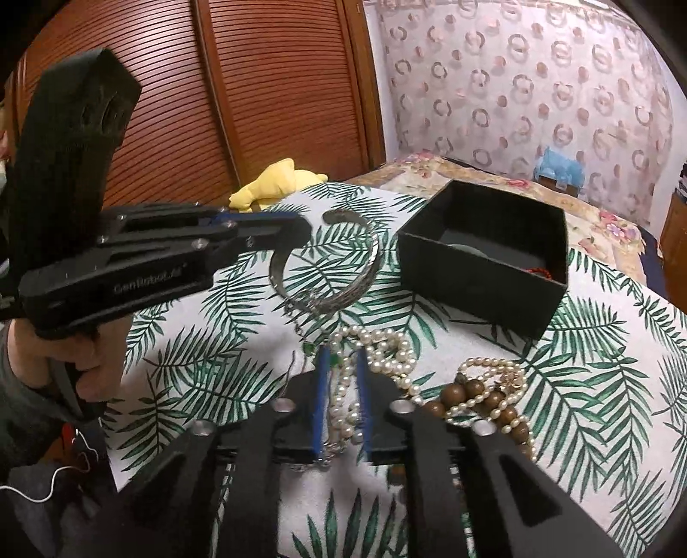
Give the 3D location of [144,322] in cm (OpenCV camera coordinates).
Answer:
(-23.7, 3.9, 25.2)

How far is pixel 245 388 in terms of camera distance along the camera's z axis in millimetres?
177

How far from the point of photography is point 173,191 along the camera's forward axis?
0.719 meters

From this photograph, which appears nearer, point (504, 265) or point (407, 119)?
point (504, 265)

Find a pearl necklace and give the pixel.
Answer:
(387,348)

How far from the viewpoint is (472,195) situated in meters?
0.242

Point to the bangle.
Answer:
(369, 266)

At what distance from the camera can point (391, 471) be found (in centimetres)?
12.0

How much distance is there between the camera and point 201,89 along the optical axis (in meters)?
0.613

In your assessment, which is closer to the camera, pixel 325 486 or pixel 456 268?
pixel 325 486

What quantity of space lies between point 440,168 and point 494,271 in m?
1.273

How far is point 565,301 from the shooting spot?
175 millimetres

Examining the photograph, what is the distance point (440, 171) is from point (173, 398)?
136.4 cm

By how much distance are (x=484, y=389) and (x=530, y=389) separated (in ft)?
0.139

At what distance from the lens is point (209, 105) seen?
668 millimetres

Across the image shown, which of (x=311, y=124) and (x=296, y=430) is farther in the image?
(x=311, y=124)

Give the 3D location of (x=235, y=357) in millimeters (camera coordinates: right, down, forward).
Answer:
(-88, 56, 200)

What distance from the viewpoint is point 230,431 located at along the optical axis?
0.069 meters

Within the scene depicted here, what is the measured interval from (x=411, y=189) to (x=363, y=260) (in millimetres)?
928
